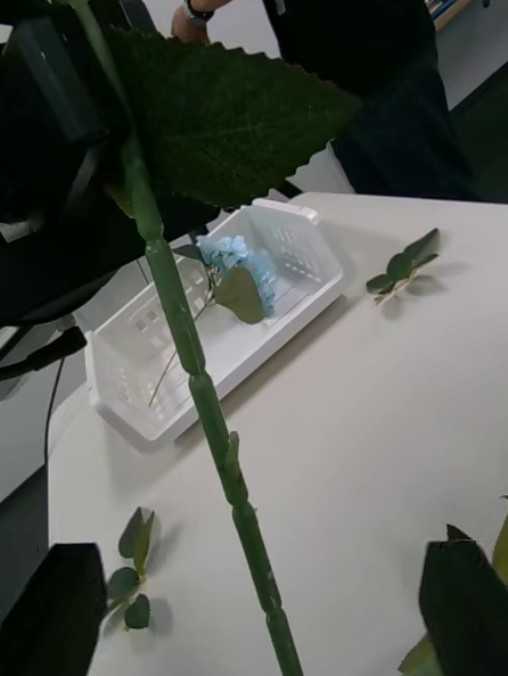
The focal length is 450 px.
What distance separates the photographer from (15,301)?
0.120 meters

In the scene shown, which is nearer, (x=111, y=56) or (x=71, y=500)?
(x=111, y=56)

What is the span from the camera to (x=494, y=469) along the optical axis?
335 millimetres

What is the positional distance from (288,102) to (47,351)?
0.574 ft

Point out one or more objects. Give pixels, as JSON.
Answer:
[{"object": "green stem", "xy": [195, 365]}]

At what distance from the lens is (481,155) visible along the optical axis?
211.1 centimetres

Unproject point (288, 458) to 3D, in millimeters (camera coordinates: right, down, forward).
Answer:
(36, 123, 461)

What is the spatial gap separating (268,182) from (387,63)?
112.7cm

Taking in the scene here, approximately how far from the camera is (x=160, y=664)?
15.00 inches

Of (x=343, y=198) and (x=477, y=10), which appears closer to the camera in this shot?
(x=343, y=198)

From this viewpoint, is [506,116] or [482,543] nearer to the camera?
[482,543]

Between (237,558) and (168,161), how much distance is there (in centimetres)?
40.4

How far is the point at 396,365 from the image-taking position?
1.527 ft

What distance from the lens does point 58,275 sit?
12.6 cm

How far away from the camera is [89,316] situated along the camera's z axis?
2.227 metres

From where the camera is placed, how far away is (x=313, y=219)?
557mm

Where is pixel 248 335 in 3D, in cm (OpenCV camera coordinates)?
(-0.8, -0.4, 66.0)

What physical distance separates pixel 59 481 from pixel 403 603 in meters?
0.572
